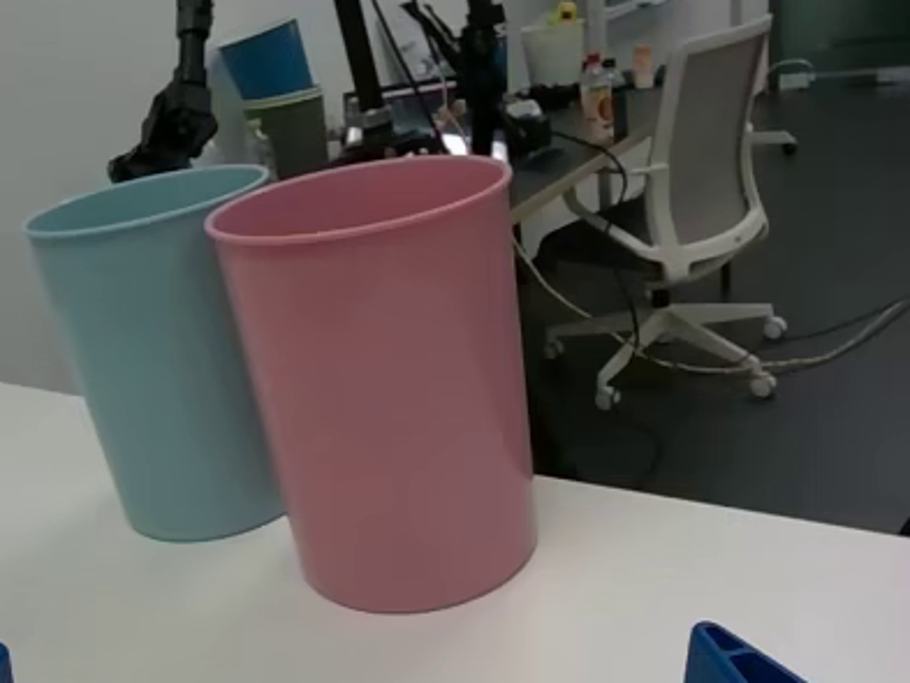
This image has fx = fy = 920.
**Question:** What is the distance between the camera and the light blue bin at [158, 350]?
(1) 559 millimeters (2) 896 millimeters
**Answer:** (1)

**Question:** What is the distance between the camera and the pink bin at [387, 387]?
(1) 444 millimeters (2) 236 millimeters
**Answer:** (1)

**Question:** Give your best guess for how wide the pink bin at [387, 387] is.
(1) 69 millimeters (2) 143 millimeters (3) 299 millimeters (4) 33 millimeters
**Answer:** (2)

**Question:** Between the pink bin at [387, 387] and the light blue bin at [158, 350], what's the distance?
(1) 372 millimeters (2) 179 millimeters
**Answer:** (2)

